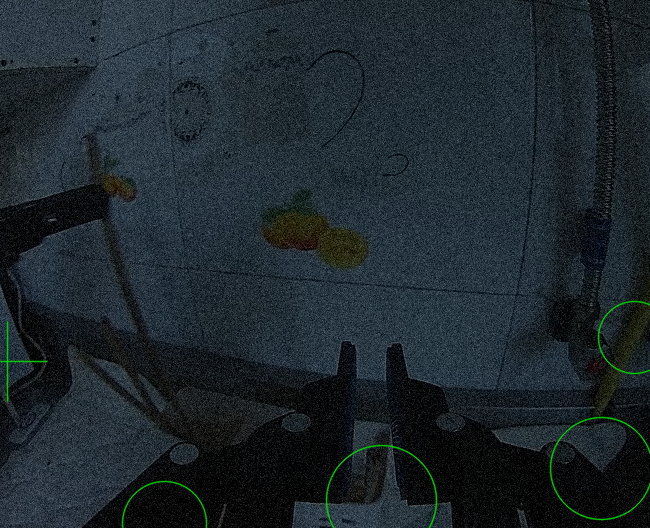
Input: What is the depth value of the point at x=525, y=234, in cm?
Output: approximately 26.2cm
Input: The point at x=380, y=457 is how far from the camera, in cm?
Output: approximately 25.4cm
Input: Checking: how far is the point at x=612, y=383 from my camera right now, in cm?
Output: approximately 26.2cm
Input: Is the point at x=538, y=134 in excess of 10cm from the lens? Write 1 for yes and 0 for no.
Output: 1
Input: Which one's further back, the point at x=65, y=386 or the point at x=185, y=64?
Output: the point at x=65, y=386
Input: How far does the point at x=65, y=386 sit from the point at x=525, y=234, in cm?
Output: approximately 72.9cm
